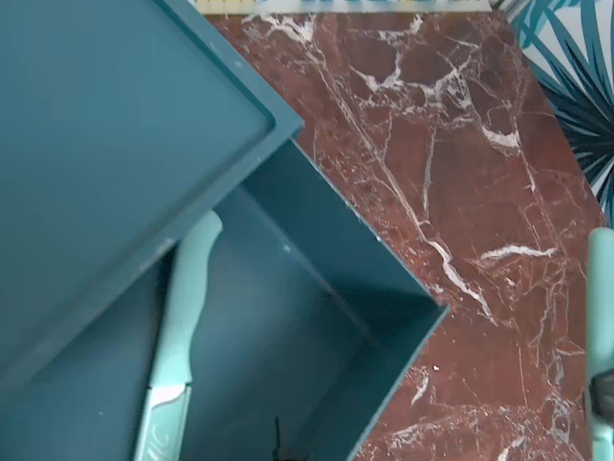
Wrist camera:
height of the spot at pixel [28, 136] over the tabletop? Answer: 225 millimetres
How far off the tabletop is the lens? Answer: 382 millimetres
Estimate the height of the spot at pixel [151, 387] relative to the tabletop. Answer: 162 millimetres
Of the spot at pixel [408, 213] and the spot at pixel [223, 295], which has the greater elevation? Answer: The spot at pixel [223, 295]
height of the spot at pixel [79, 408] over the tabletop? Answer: 159 millimetres
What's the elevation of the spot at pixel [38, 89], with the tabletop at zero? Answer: 225 millimetres
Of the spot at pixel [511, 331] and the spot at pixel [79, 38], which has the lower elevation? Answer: The spot at pixel [511, 331]
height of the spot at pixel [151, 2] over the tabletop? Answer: 225 millimetres
